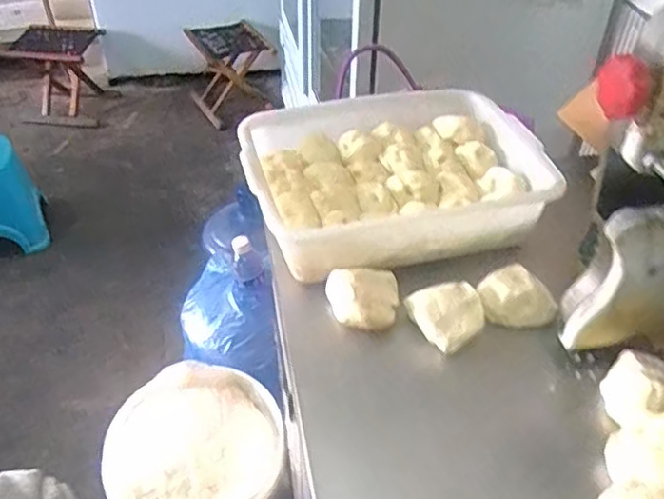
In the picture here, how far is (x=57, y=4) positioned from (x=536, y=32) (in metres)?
1.976

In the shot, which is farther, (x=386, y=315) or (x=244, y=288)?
(x=244, y=288)

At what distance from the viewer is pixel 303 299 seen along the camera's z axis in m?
0.766

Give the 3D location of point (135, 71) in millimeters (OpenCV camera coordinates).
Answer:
(-799, -722, 2659)

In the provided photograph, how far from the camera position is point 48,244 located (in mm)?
2020

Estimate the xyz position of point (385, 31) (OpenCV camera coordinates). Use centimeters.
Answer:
(11.4, -45.9, 138.1)

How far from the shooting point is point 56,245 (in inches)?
81.72

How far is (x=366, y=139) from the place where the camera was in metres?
0.875

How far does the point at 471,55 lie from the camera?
1.449 metres

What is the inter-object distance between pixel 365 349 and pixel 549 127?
100.6 centimetres

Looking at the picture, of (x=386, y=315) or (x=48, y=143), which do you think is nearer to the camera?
(x=386, y=315)

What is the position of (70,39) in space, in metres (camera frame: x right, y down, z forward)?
(-1.017, -0.817, 2.546)

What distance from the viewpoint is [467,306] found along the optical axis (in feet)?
2.216

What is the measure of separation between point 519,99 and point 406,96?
2.293 ft

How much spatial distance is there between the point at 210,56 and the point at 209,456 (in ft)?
6.173

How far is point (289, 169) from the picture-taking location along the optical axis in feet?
2.746

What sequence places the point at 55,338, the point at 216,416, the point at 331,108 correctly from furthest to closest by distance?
the point at 55,338 > the point at 216,416 > the point at 331,108

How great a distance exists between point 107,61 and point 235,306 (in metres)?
1.779

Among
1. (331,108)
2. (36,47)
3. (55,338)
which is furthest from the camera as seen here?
(36,47)

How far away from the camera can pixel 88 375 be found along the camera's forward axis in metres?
1.694

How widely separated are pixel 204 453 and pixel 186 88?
6.582ft

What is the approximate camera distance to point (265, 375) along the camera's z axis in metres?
1.239
